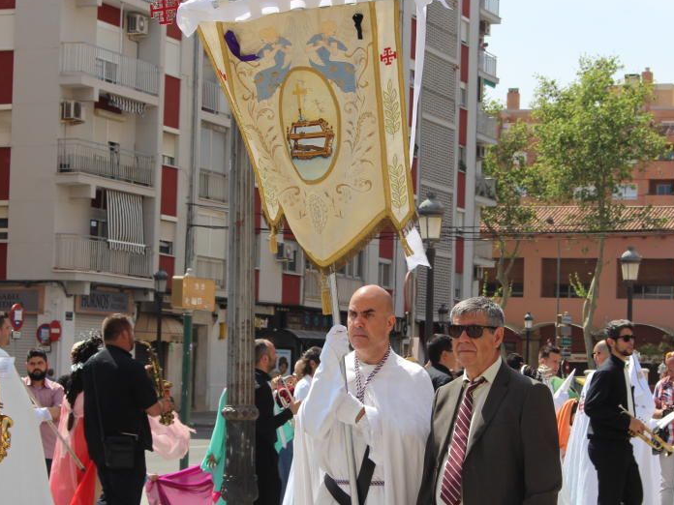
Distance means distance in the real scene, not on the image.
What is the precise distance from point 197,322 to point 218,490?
36371mm

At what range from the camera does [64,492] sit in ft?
43.9

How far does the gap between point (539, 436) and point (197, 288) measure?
36259 millimetres

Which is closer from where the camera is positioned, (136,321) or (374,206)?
(374,206)

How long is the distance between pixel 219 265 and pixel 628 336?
3676 centimetres

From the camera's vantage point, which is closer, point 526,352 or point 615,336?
point 615,336

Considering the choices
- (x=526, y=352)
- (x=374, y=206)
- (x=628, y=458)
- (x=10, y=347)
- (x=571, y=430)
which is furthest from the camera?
(x=526, y=352)

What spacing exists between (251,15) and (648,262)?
72.1 m

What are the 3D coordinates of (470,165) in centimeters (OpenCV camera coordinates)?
(560, -364, 6411)

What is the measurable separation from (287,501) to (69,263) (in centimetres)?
2789

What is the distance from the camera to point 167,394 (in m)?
12.9

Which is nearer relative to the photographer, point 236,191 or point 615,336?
point 236,191

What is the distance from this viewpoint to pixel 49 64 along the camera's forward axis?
41.8 meters

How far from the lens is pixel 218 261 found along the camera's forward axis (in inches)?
1902

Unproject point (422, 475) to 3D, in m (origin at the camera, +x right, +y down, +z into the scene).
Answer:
(0.39, 1.01, 6.92)

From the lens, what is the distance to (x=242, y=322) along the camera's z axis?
9268 mm

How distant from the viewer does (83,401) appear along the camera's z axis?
11.9 meters

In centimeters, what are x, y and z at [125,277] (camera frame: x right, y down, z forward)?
(-601, 70, 4359)

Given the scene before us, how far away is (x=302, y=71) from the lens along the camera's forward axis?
344 inches

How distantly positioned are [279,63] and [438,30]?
5164cm

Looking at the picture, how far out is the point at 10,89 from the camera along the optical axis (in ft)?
139

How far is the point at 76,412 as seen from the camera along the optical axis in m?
13.2

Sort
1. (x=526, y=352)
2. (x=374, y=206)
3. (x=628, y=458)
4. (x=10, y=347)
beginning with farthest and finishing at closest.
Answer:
(x=526, y=352) > (x=10, y=347) > (x=628, y=458) > (x=374, y=206)
